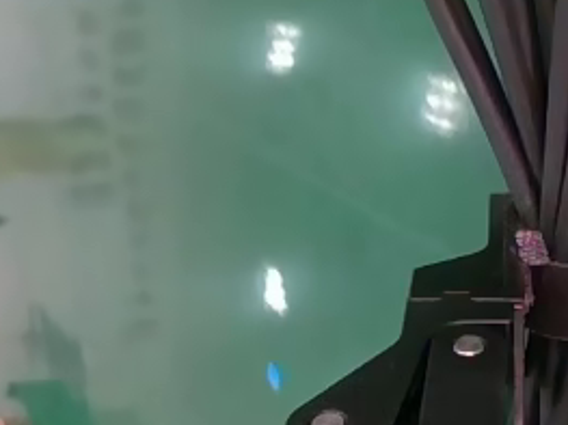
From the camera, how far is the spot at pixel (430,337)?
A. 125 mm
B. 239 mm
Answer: A
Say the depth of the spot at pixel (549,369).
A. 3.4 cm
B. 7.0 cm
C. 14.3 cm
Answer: C
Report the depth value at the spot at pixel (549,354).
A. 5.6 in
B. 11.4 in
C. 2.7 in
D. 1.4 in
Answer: A
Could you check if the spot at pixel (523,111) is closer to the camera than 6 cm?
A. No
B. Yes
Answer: A
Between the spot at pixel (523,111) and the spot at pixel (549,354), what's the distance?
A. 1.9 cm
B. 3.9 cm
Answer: B
